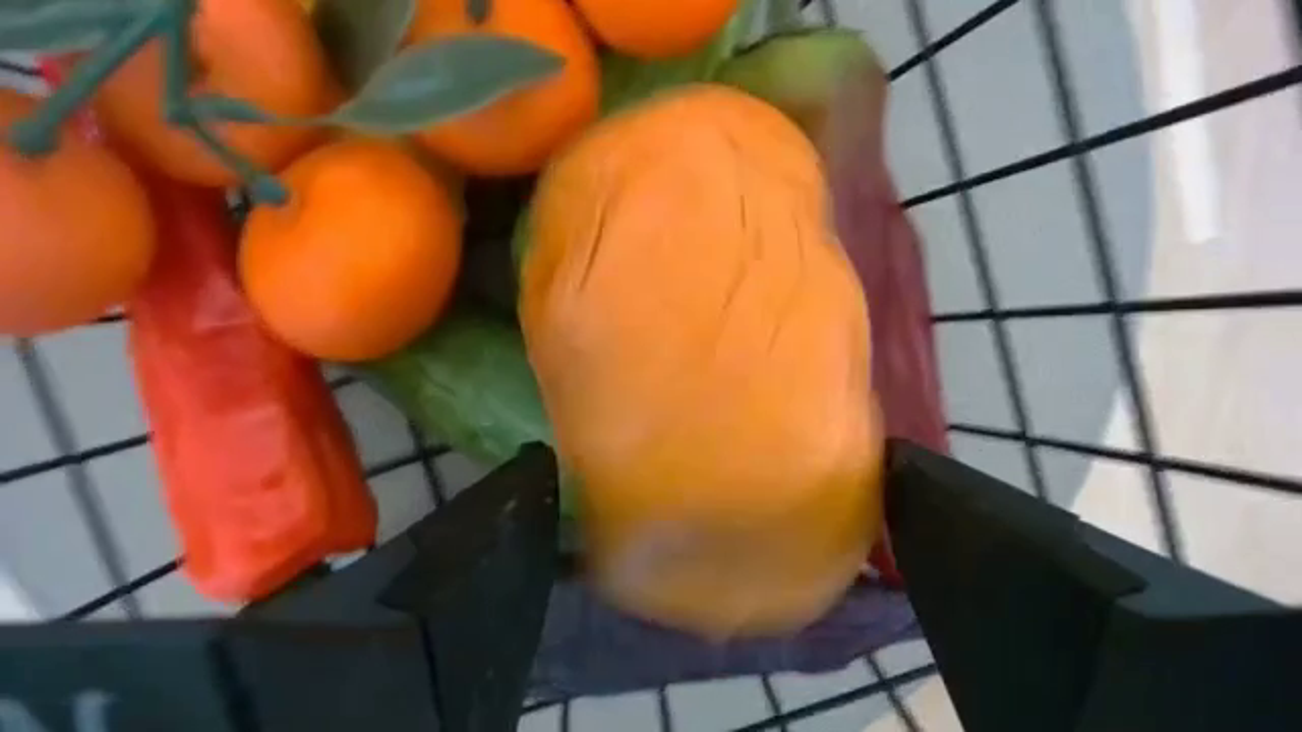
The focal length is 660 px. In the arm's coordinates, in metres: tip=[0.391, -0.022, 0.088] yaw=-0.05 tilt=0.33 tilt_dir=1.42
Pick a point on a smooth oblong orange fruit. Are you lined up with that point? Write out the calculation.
Smooth oblong orange fruit: pixel (702, 348)
Spot straight below the gripper: (714, 476)
Gap right in the picture ≈ -0.003 m
Gap up in the picture ≈ 0.022 m
Picture right, in the arm's axes = (cos(yaw), sin(yaw)) = (cos(-0.05), sin(-0.05)) = (0.999, -0.050)
Picture up, in the arm's axes = (-sin(yaw), cos(yaw)) = (0.050, 0.999)
Move = gap right × picture right + gap up × picture up = -0.003 × (0.999, -0.050) + 0.022 × (0.050, 0.999) = (-0.002, 0.022) m
New position = tip + move = (0.391, -0.022) + (-0.002, 0.022) = (0.389, 0.000) m
Distance to move = √((-0.002)² + 0.022²) = 0.022 m
Lined up (within 0.02 m)? 0.022 ≥ 0.02, so no
